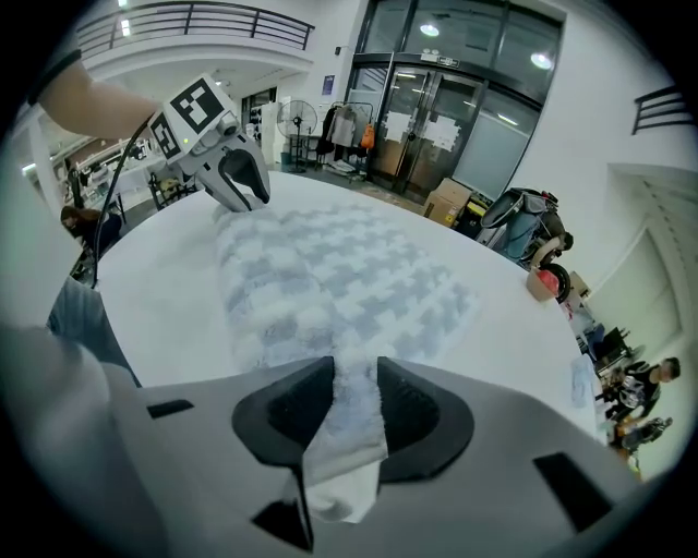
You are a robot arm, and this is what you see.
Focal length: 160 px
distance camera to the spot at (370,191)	2.98 m
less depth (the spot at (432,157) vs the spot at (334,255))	The spot at (334,255)
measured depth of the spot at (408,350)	0.16 m
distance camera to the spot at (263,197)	0.23 m
